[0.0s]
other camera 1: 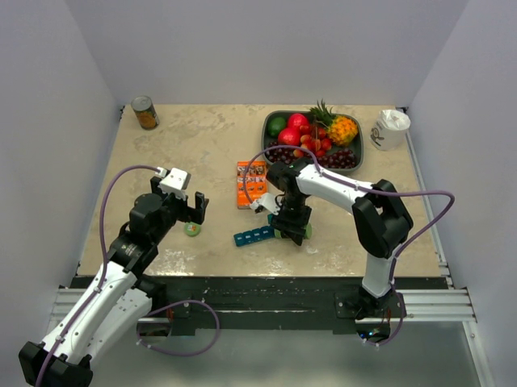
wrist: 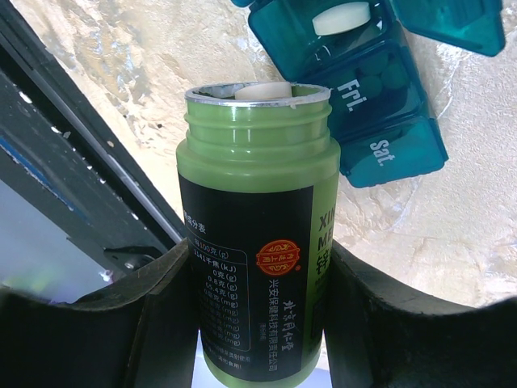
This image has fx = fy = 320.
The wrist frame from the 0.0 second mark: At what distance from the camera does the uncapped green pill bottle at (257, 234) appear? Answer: 8.7 centimeters
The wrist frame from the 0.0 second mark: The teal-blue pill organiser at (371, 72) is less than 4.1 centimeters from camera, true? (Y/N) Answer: N
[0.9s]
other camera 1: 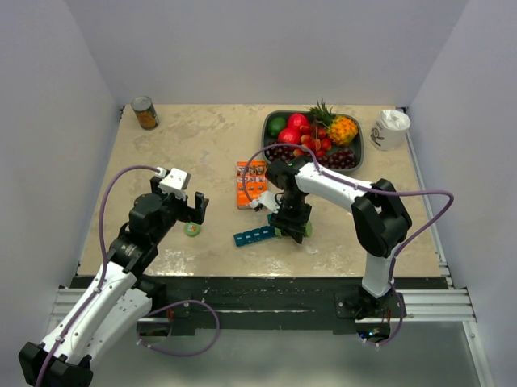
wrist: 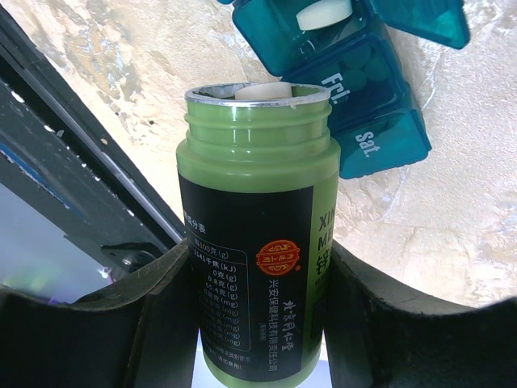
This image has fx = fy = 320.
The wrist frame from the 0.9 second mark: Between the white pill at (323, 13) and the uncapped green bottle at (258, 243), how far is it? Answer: 8.1 centimeters
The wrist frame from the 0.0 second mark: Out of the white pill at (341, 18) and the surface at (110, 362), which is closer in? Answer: the surface at (110, 362)
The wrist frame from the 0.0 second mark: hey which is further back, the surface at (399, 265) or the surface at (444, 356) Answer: the surface at (399, 265)
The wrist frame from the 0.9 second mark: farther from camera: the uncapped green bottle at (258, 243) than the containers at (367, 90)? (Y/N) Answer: N
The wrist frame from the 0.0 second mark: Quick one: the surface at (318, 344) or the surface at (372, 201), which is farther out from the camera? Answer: the surface at (372, 201)
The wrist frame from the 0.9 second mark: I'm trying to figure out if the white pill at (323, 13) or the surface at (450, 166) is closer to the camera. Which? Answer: the white pill at (323, 13)
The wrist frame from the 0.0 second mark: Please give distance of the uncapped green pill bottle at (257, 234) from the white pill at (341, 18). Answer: 7.7 centimeters
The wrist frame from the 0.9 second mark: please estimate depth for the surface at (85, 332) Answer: 4.9 centimeters
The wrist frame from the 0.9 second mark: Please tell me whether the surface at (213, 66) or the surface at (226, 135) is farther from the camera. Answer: the surface at (213, 66)
